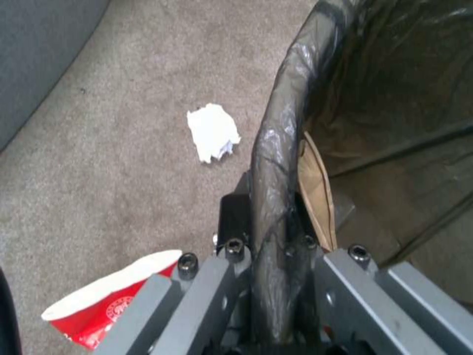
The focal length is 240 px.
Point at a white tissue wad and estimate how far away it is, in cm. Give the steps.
Pixel: (212, 127)
Edges: (203, 107), (222, 155)
Size in the image = sqrt((222 - 203)**2 + (155 - 107)**2) = 52 px
Actual size ~ 10.6 cm
Distance from the camera = focal length * actual size / size in the image = 240 * 10.6 / 52 = 48.9 cm
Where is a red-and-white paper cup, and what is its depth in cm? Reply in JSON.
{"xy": [86, 313], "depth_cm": 30.6}
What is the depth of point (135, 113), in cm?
51.0
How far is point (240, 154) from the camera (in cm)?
50.8
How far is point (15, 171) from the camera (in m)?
0.425
